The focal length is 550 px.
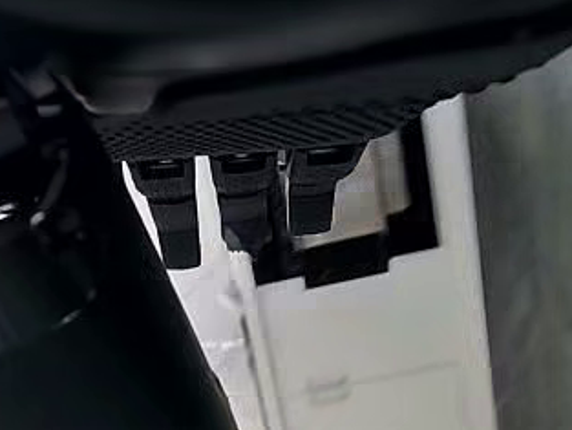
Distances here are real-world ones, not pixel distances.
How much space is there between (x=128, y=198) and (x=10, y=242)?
0.019m

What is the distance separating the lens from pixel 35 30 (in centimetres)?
5.1

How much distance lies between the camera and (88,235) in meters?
0.062

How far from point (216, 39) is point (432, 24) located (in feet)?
0.068

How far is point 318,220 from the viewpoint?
184mm

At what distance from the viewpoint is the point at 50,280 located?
5.7 cm

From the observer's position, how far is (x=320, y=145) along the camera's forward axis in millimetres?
109

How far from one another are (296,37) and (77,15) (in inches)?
0.83

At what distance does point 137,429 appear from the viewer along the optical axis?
63mm

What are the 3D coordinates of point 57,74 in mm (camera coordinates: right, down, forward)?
(-24, -15, 57)

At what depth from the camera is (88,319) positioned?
60 mm

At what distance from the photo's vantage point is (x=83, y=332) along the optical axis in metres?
0.059

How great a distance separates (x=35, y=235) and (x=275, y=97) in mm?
32

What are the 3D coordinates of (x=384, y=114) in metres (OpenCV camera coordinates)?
(0.013, -0.014, 0.085)

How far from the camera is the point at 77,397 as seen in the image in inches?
2.35

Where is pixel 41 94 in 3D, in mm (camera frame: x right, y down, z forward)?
(-27, -13, 59)
